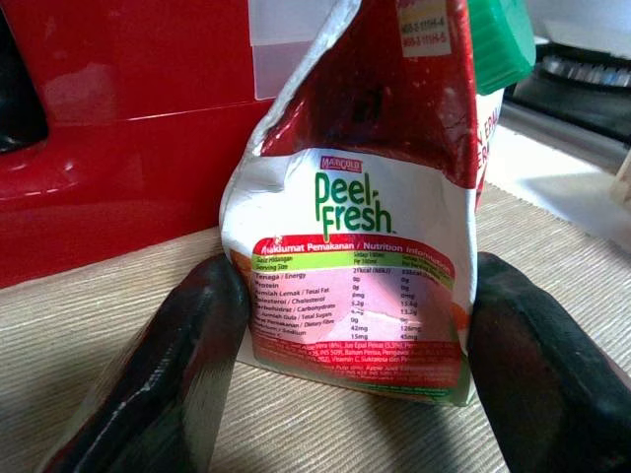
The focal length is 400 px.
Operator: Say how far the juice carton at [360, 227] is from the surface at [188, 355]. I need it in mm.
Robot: 48 mm
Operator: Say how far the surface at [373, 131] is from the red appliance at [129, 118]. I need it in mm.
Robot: 67 mm
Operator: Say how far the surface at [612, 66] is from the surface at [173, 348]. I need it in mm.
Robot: 377 mm
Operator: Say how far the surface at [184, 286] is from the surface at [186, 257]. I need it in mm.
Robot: 59 mm
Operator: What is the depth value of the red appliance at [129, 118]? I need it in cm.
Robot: 10.9 cm
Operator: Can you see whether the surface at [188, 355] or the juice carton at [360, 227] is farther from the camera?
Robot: The juice carton at [360, 227]
